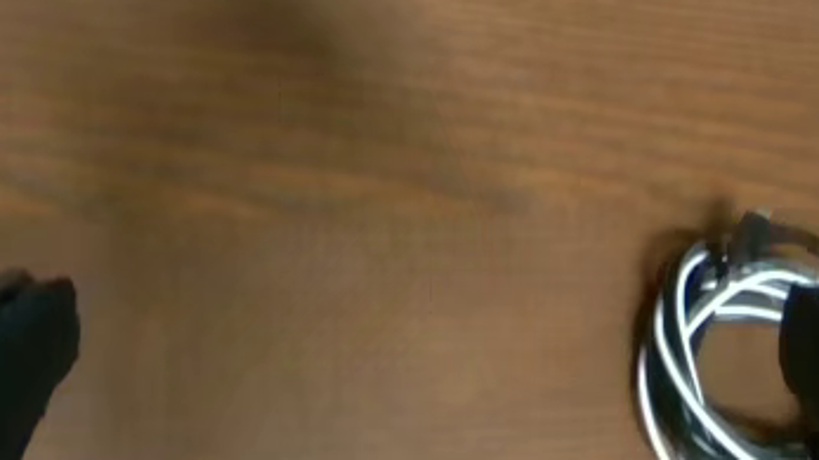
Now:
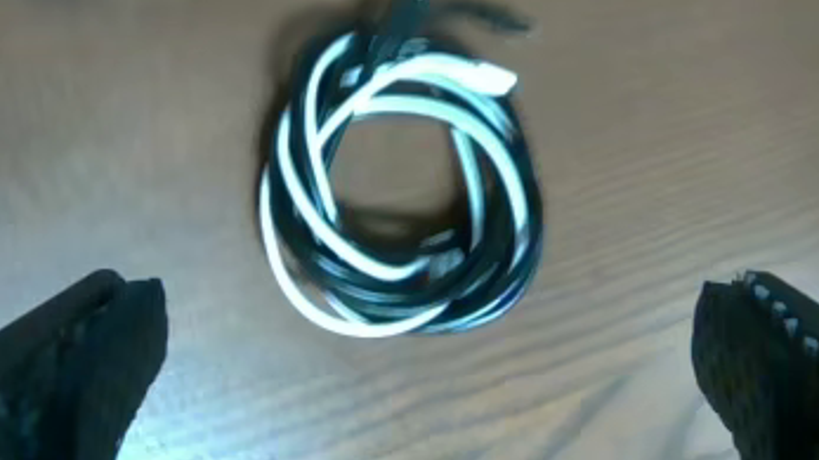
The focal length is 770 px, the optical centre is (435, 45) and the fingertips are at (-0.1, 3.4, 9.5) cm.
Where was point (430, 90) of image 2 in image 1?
[772, 302]
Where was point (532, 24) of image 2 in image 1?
out of view
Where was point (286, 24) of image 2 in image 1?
[652, 239]
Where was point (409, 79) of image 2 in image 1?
[755, 290]
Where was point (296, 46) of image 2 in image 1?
[661, 257]
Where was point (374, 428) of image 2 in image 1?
out of view
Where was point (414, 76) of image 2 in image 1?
[759, 288]
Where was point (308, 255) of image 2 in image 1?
[685, 435]
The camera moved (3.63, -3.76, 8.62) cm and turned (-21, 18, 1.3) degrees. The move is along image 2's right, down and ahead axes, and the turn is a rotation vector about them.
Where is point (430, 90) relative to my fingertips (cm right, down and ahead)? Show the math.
Same point in image 1: (772, 302)
Lens distortion: small
Corrected for the turn = (772, 302) rotated by (21, -18, -1.3) degrees = (502, -3)
Shift in y = -3 - 90 = -93 px
Pixels from centre = -3 - 45 = -48 px
Depth = (focal length * move down - pixels from centre * move ahead) / shift = (770 * (-3.76) - (-48) * 8.62) / (-93) = (-2895.2 - (-413.76)) / (-93) = -2481.44 / (-93) = 26.7 cm
Right of the camera = (x - centre x) * depth / focal length = (430 - 435) * 26.7 / 770 = -0.2 cm
Down from the camera = (y - centre y) * depth / focal length = (90 - 45) * 26.7 / 770 = 1.6 cm
Offset = (right, down, depth) - fingertips = (-0.2, 1.6, 26.7) - (-0.1, 3.4, 9.5) = (-0.1, -1.8, 17.2) cm
Between the fingers? no
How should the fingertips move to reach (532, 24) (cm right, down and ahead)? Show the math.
Same point in image 1: out of view, so can't triangulate
Depth by eye: about 32.7 cm
Right of the camera = (x - centre x) * depth / focal length = (532 - 435) * 32.7 / 770 = 4.1 cm
Down from the camera = (y - centre y) * depth / focal length = (24 - 45) * 32.7 / 770 = -0.9 cm
Offset = (right, down, depth) - fingertips = (4.1, -0.9, 32.7) - (-0.1, 3.4, 9.5) = (4.2, -4.3, 23.2) cm
Between the fingers? no
